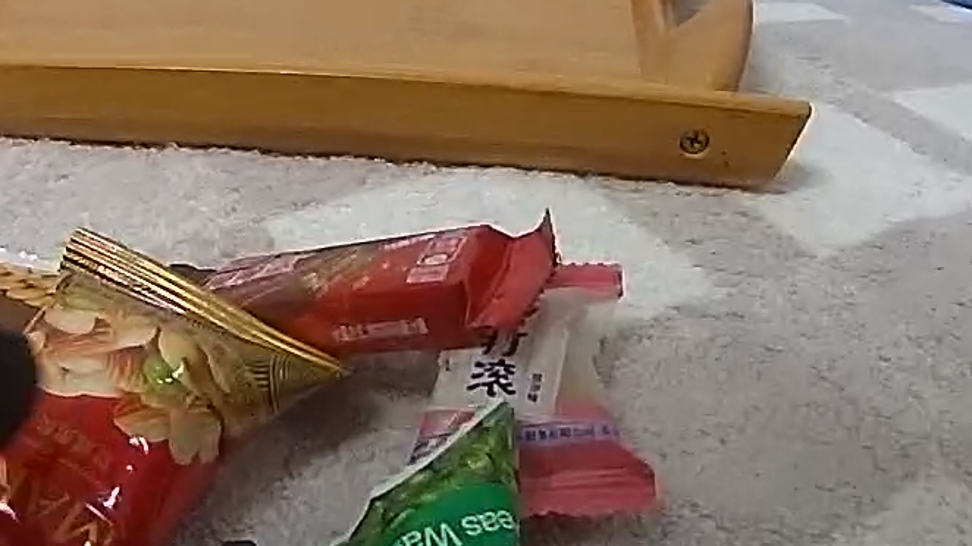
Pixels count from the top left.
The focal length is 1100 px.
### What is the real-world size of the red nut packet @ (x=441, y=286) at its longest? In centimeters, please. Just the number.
5.8

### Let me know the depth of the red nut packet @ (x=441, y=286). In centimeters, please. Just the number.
20.4

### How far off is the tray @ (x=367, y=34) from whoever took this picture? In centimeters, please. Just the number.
39.3

